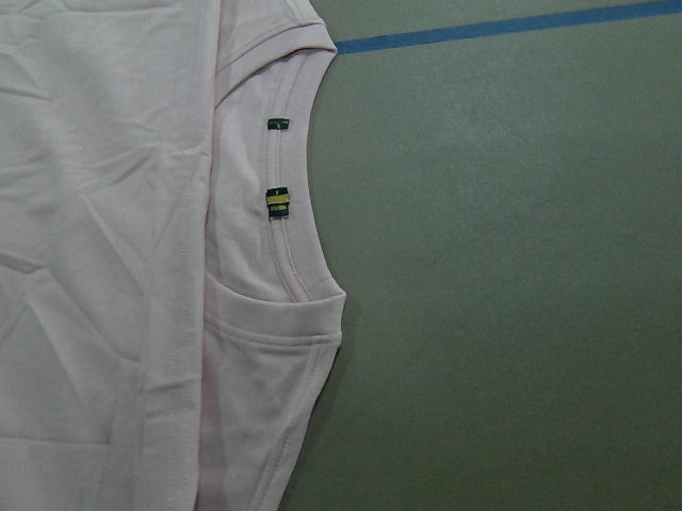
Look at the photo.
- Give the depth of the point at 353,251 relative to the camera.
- About 25.4 centimetres.
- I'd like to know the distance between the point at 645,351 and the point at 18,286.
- Just about 31.9 centimetres.
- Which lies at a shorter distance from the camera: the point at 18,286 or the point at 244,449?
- The point at 244,449 is closest.
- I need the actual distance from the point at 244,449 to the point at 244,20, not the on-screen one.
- Straight line: 25.9 centimetres.
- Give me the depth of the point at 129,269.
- Roughly 26.5 centimetres.
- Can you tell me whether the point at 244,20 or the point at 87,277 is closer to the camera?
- The point at 87,277 is nearer.
